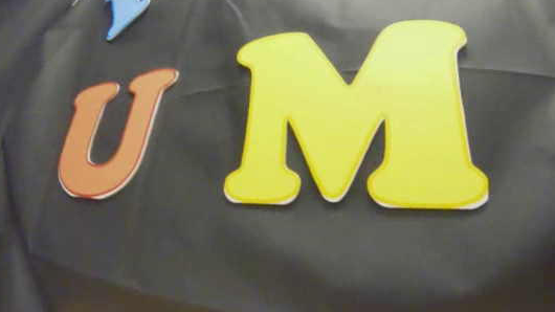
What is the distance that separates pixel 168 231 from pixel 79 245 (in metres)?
0.237

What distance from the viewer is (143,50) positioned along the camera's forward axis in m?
0.706

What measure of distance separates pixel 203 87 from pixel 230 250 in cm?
32.2

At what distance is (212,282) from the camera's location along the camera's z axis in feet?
1.484

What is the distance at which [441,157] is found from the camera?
0.408 m

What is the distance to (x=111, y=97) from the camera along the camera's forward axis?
0.681m

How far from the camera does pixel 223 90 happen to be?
0.570 meters

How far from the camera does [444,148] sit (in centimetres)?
41.1

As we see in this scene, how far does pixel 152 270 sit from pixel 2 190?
0.562 m

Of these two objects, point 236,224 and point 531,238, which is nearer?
point 531,238

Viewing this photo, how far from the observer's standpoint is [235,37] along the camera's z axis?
612 mm

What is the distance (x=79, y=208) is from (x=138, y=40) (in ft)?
1.487

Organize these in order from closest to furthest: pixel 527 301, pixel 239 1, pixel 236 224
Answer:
1. pixel 527 301
2. pixel 236 224
3. pixel 239 1

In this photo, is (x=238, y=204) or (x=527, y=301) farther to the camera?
(x=238, y=204)

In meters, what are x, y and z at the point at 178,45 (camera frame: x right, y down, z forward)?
(-0.195, -0.267, 0.665)

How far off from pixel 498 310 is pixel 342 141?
0.322 m

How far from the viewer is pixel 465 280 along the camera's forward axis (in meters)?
0.346

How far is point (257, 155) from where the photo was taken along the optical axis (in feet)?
1.637

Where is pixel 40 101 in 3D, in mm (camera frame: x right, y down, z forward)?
(-613, -203, 754)

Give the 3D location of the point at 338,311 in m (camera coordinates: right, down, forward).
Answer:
(0.080, 0.215, 0.386)

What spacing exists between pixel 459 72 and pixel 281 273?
0.405m

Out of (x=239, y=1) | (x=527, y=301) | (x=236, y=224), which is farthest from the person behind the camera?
(x=239, y=1)

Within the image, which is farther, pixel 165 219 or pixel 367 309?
pixel 165 219
